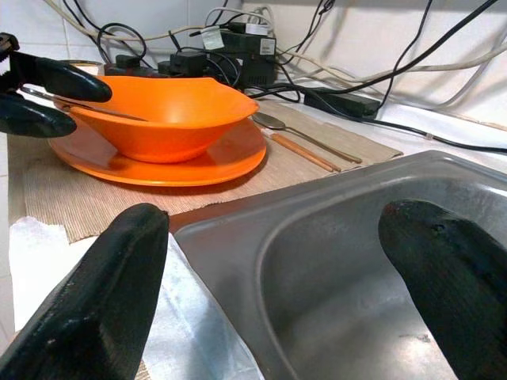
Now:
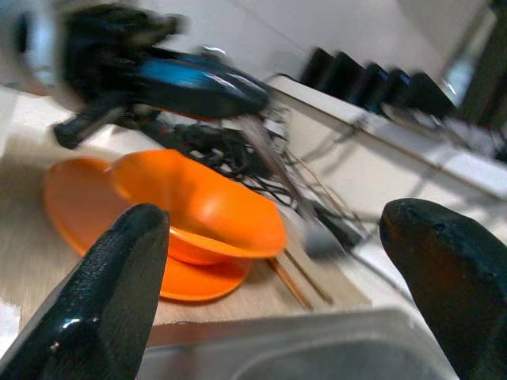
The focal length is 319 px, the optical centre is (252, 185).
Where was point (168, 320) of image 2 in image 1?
[197, 206]
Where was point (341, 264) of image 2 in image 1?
[362, 132]
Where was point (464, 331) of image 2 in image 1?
on the gripper
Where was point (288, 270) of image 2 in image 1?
[307, 147]
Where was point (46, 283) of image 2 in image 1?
[78, 204]
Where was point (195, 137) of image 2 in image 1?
[178, 66]
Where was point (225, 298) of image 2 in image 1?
[248, 181]
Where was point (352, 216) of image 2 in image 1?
[362, 84]
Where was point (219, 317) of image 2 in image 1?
[245, 194]
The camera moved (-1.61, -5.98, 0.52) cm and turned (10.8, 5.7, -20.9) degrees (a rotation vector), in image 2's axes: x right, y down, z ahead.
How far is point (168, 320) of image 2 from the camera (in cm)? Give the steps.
In image 1: (197, 206)
Lens distortion: small
Without the rotation = (197, 206) rotated by (-10.8, -5.7, 20.9) degrees = (147, 239)
Disparity in y = 239 - 320 = -81 px
Pixels from centre = 239 - 185 = 54 px
Depth = (focal length * move down - pixels from centre * move ahead) / disparity = (319 * (-5.98) - 54 * 0.52) / (-81) = (-1907.62 - 28.08) / (-81) = -1935.7 / (-81) = 23.9 cm
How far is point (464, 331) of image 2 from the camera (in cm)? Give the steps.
In image 1: it moves with the camera, so can't triangulate
Estimated depth: about 6.8 cm
